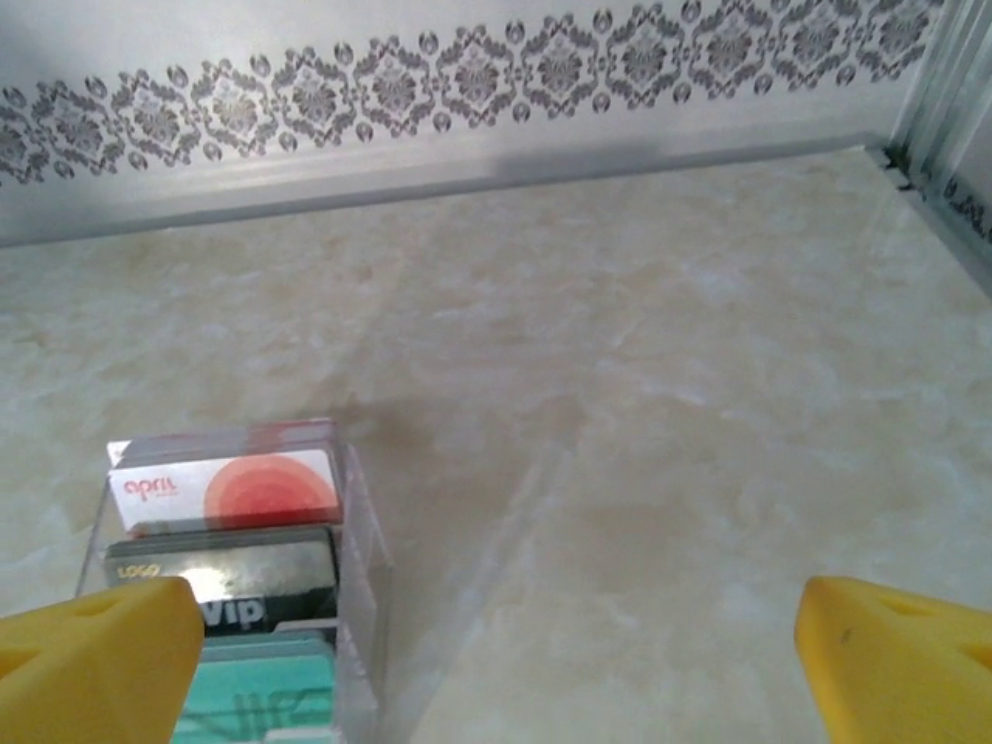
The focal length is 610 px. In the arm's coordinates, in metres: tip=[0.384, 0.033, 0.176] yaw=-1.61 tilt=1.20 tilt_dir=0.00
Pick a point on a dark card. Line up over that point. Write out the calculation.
Dark card: pixel (248, 577)
Spot straight below the gripper: below the picture
Gap right in the picture ≈ -0.104 m
Gap up in the picture ≈ 0.061 m
Picture right, in the arm's axes = (cos(yaw), sin(yaw)) = (cos(-1.61), sin(-1.61)) = (-0.039, -0.999)
Picture up, in the arm's axes = (-sin(yaw), cos(yaw)) = (0.999, -0.039)
Move = gap right × picture right + gap up × picture up = -0.104 × (-0.039, -0.999) + 0.061 × (0.999, -0.039) = (0.065, 0.102) m
Goal = tip + move = (0.384, 0.033) + (0.065, 0.102) = (0.449, 0.135) m
Distance to move = √(0.065² + 0.102²) = 0.121 m
Lined up before moving (within 0.02 m)? 0.121 ≥ 0.02, so no
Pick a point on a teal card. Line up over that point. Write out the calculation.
Teal card: pixel (256, 690)
Spot straight below the gripper: below the picture
Gap right in the picture ≈ -0.096 m
Gap up in the picture ≈ 0.025 m
Picture right, in the arm's axes = (cos(yaw), sin(yaw)) = (cos(-1.61), sin(-1.61)) = (-0.039, -0.999)
Picture up, in the arm's axes = (-sin(yaw), cos(yaw)) = (0.999, -0.039)
Move = gap right × picture right + gap up × picture up = -0.096 × (-0.039, -0.999) + 0.025 × (0.999, -0.039) = (0.029, 0.095) m
Goal = tip + move = (0.384, 0.033) + (0.029, 0.095) = (0.413, 0.128) m
Distance to move = √(0.029² + 0.095²) = 0.099 m
Lined up before moving (within 0.02 m)? 0.099 ≥ 0.02, so no
